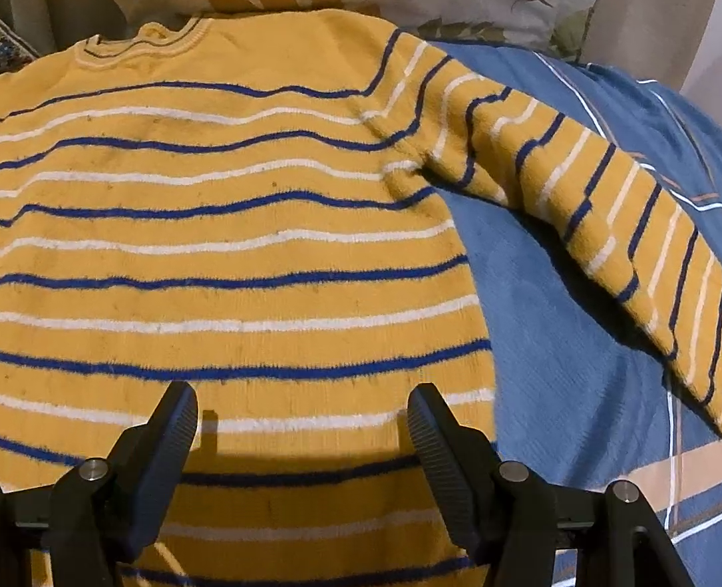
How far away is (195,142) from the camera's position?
0.195m

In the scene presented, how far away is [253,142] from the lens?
19.7 cm

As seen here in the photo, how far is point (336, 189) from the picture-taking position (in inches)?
7.53

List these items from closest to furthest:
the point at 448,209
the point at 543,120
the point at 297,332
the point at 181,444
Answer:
the point at 181,444 < the point at 297,332 < the point at 448,209 < the point at 543,120

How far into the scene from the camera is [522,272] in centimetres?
18.6

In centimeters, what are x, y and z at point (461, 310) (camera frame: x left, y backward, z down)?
(-4.1, -16.5, 0.7)

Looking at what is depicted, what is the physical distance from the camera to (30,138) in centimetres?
17.3

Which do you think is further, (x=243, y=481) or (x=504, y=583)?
(x=243, y=481)

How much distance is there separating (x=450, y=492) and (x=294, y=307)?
0.328 feet

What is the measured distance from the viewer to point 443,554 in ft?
0.376

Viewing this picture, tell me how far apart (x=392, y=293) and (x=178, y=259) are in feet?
0.309

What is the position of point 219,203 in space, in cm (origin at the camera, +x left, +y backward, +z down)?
(6.6, -18.1, -4.2)

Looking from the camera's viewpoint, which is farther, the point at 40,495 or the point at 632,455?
the point at 632,455

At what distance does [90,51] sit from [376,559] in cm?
38.8

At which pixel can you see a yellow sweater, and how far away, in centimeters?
(176, 249), 16.8 centimeters

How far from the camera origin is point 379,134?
8.17 inches

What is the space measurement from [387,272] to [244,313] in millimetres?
62

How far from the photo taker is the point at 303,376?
0.491 ft

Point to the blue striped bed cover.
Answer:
(542, 303)
